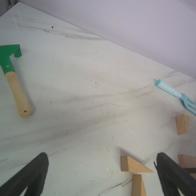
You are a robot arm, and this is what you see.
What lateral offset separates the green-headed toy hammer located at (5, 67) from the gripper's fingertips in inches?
7.5 to the left

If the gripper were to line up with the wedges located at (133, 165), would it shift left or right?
right

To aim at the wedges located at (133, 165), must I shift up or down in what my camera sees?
down

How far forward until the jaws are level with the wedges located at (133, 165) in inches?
2.9

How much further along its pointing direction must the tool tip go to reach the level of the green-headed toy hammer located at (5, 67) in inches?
6.0

